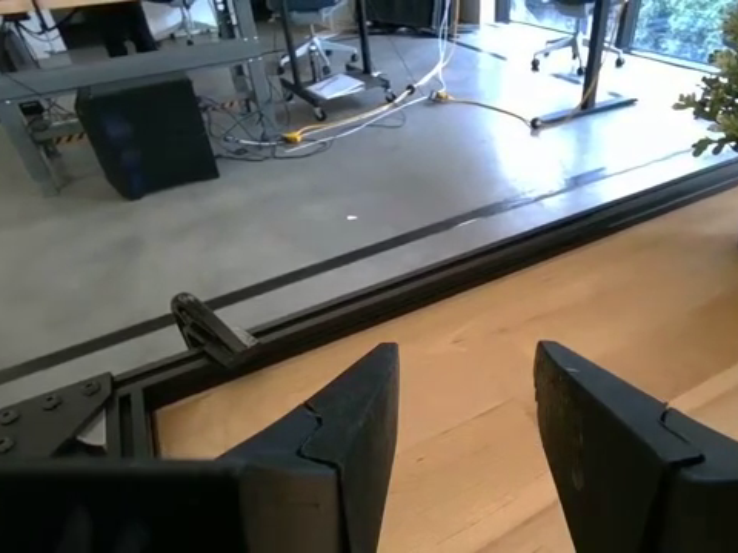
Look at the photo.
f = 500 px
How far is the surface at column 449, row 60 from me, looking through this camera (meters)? 3.88 m
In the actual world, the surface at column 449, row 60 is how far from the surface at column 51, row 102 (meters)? 2.67 m
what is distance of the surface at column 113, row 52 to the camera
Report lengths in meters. 2.61 m
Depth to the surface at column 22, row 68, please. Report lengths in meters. 2.57 m
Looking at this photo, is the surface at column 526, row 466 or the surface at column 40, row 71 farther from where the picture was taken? the surface at column 40, row 71
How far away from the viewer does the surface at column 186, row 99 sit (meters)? 2.42 m
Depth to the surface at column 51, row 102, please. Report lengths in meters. 2.68 m
